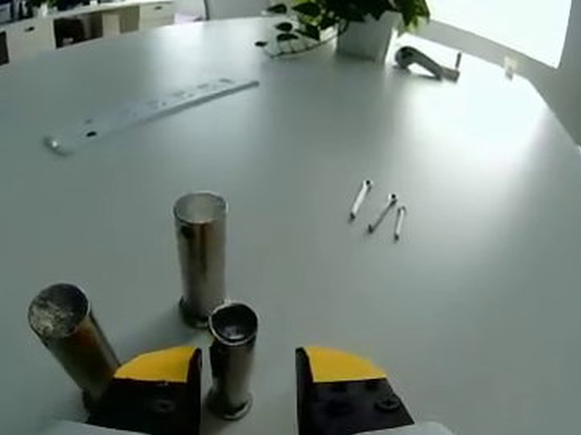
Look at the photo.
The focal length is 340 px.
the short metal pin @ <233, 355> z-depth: 8.6 cm
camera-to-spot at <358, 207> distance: 24.6 cm
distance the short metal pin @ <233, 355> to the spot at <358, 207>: 17.8 cm
